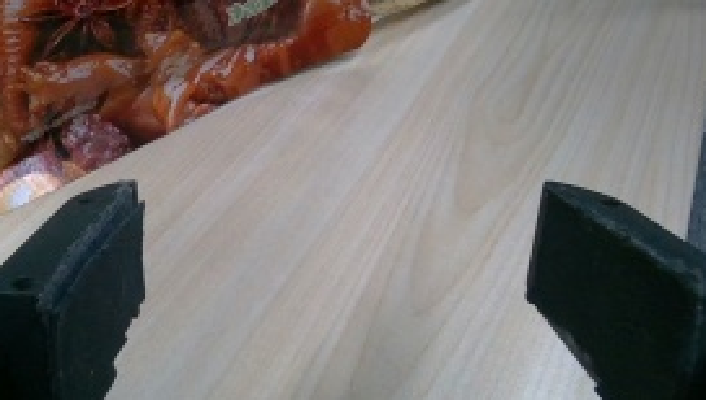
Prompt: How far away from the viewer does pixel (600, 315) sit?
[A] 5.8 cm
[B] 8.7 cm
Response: [B]

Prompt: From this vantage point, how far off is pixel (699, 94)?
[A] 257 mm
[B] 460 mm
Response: [A]

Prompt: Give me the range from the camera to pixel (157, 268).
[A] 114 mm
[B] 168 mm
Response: [B]

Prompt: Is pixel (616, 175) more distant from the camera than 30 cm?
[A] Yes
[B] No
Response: [B]

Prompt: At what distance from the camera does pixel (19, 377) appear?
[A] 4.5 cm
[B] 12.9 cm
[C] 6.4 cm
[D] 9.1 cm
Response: [C]

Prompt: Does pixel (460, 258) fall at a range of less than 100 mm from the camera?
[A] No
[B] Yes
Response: [A]

